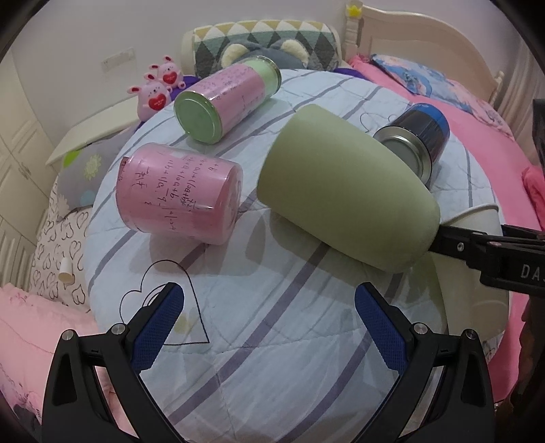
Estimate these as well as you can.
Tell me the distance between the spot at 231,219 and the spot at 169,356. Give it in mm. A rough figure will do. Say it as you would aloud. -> One hundred two millimetres.
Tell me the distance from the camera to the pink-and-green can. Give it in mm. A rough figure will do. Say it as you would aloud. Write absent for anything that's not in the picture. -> One hundred seventy-two millimetres.
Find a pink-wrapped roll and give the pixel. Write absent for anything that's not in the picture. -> 181,194
